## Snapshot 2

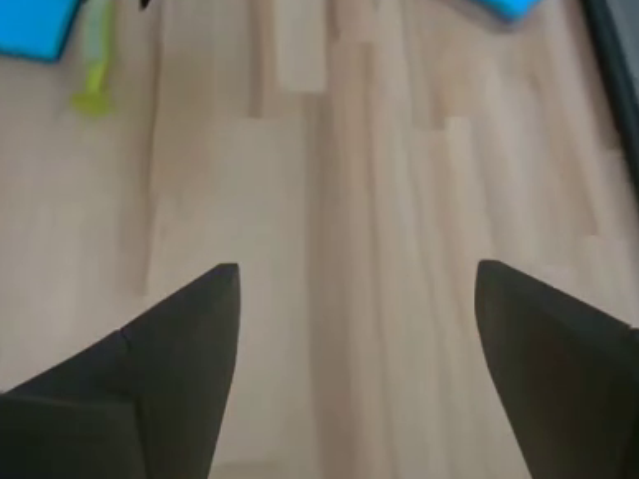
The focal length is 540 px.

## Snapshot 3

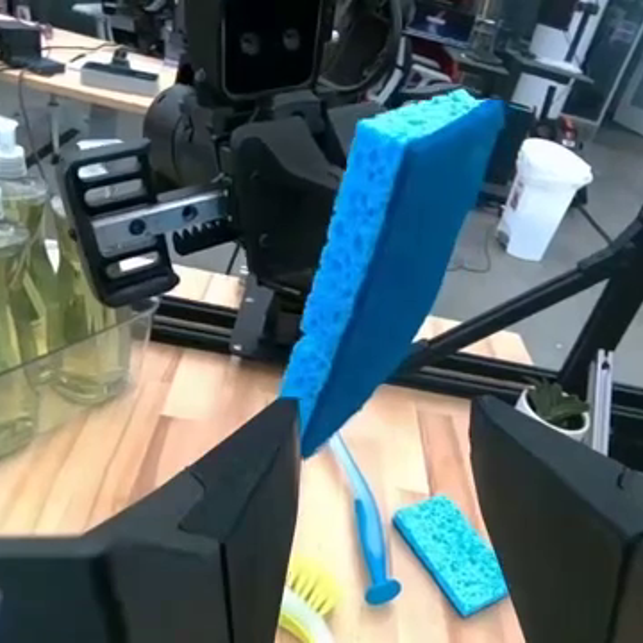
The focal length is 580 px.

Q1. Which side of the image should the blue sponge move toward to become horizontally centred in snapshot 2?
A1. right

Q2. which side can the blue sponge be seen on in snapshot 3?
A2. right

